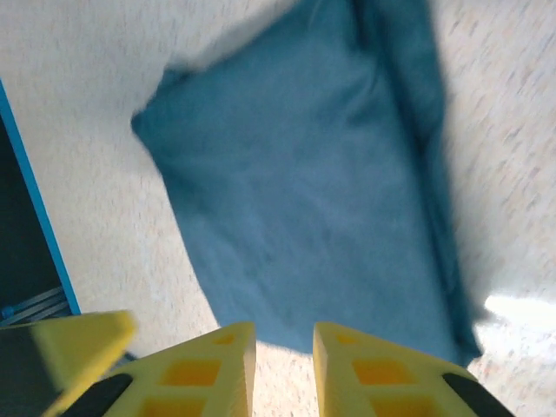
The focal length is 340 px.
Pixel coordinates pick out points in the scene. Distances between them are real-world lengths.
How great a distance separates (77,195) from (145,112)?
0.284m

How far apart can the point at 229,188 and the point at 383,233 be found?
0.120 metres

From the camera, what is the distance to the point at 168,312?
431 millimetres

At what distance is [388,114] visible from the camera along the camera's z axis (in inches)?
6.46

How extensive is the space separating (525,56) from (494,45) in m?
0.014

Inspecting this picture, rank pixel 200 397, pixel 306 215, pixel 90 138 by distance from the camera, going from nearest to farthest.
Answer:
pixel 200 397
pixel 306 215
pixel 90 138

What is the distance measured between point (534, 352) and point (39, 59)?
1.862 ft

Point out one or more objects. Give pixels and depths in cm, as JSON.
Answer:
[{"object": "t-shirt", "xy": [304, 200], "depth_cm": 21.3}]

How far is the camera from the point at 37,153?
0.527 meters

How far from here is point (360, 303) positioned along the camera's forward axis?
202 mm

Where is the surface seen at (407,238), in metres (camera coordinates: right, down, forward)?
(0.066, 0.014, 0.176)

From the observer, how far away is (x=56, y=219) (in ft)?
1.876

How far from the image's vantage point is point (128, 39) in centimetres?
30.7

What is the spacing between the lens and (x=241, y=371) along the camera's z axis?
0.065m

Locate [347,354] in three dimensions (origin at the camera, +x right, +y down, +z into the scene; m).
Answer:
(0.014, 0.030, 0.071)

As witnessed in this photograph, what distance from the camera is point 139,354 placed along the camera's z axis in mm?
539

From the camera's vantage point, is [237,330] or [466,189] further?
[466,189]

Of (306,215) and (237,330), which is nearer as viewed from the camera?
(237,330)
